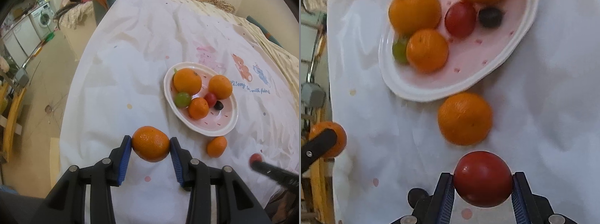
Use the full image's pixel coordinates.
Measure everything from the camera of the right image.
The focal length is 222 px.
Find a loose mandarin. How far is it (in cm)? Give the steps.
Position in the image: (465, 118)
Edges: (437, 118), (492, 118)
Size in the image = 492 − 437 = 55 px
Real size ≈ 4.5 cm
Depth = focal length × real size / size in the image = 222 × 4.5 / 55 = 18.2 cm
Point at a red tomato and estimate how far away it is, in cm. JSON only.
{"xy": [482, 184], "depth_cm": 11.0}
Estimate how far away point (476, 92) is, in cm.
19.5
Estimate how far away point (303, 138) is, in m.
1.439
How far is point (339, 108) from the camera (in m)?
0.280
